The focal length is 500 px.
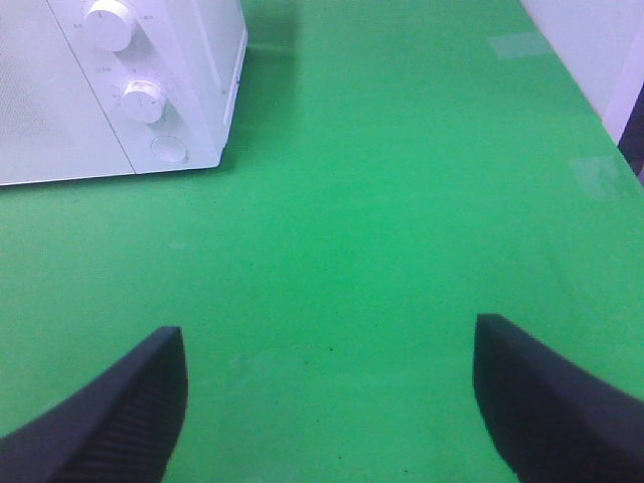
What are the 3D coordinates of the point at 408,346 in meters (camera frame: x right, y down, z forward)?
(0.067, 0.096, 0.391)

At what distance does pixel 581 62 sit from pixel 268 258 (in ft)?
1.381

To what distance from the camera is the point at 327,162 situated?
21.48 inches

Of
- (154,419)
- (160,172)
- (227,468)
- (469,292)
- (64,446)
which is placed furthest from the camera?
(160,172)

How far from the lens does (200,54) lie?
49.1 centimetres

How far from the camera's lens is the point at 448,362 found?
1.243 feet

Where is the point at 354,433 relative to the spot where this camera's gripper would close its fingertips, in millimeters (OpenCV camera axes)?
(18, 107, 236)

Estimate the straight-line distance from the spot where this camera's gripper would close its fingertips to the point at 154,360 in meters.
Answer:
0.043

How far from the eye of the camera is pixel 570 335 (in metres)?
0.383

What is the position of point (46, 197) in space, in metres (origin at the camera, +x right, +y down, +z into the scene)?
(-0.299, -0.027, 0.551)

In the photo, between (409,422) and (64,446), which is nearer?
(64,446)

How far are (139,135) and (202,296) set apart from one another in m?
0.181

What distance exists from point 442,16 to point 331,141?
1.023ft

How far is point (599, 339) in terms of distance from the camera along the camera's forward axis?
379 millimetres

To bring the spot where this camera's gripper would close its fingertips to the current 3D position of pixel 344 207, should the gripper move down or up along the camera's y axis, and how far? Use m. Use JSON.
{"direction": "up", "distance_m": 0.054}

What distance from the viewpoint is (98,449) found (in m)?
0.075

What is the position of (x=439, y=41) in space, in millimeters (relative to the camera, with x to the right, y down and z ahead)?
(159, -246, 689)

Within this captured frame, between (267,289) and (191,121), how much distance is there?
18.4 centimetres

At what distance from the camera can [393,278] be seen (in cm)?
43.5

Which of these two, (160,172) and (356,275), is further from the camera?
(160,172)

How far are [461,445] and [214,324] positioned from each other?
0.691ft

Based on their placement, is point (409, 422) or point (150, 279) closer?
point (409, 422)

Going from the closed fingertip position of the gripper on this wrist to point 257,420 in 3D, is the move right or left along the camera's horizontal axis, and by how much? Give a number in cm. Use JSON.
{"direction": "left", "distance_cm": 5.2}

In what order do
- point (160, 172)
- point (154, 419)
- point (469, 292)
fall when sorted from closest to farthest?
point (154, 419)
point (469, 292)
point (160, 172)

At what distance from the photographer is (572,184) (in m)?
0.488

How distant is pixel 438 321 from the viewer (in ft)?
1.321

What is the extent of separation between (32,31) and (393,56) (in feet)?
1.394
